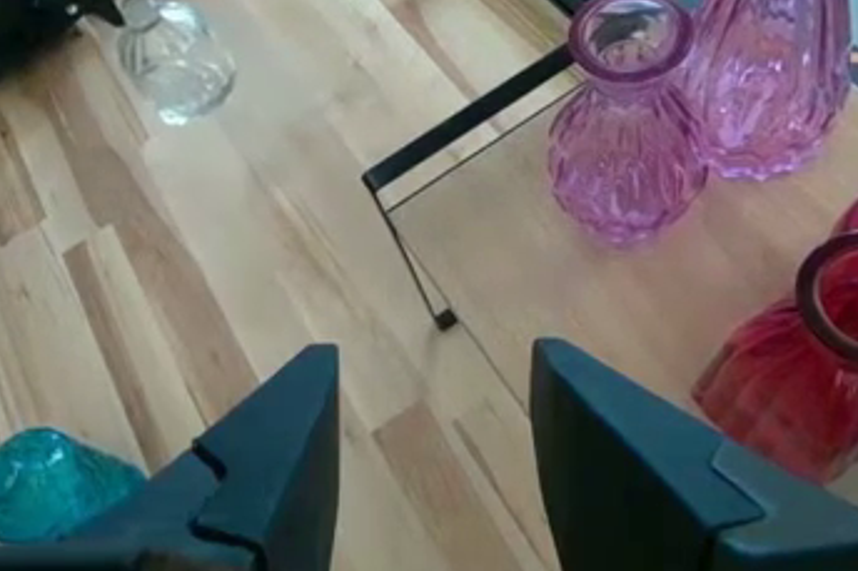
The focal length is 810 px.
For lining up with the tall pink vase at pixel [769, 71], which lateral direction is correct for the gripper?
right
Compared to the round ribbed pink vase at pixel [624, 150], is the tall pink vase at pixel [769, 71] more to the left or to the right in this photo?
right
